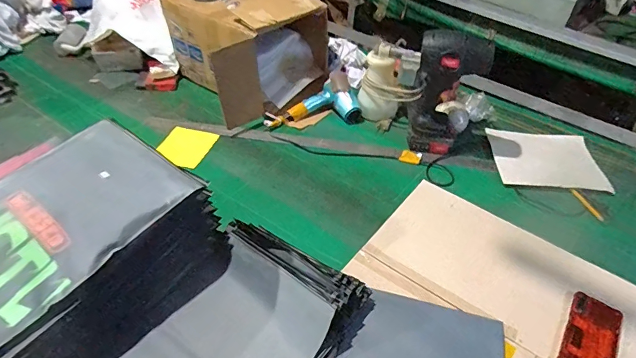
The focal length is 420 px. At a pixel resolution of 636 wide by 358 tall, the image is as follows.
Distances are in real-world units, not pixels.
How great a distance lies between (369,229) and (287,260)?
0.655 feet

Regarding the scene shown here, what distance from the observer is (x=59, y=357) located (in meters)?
0.60

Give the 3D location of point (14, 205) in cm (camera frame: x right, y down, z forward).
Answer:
(-43.7, 3.8, 64.7)

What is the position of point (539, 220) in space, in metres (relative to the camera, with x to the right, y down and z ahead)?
(0.488, 0.091, 0.896)

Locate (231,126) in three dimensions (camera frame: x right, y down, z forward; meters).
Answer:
(-0.217, -0.132, 1.100)

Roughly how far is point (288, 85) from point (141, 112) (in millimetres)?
391

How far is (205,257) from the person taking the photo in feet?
2.49

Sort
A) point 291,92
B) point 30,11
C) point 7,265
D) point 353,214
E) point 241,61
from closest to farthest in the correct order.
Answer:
1. point 7,265
2. point 353,214
3. point 241,61
4. point 291,92
5. point 30,11

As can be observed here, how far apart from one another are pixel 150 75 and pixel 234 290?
2.604 feet

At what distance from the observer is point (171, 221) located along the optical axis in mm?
664

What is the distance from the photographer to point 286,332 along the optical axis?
0.65 m

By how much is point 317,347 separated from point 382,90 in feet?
2.24

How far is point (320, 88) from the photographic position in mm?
1193

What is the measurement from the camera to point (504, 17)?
1.86m

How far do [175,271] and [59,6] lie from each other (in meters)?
1.27

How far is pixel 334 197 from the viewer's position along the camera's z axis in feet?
2.97

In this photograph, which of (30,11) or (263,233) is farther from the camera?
(30,11)

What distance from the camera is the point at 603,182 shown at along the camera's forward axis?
964mm

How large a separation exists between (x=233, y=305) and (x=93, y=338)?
0.20 m

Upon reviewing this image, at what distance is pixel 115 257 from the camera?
0.61 m

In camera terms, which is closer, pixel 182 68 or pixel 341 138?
pixel 341 138

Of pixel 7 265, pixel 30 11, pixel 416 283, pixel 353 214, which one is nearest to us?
pixel 7 265
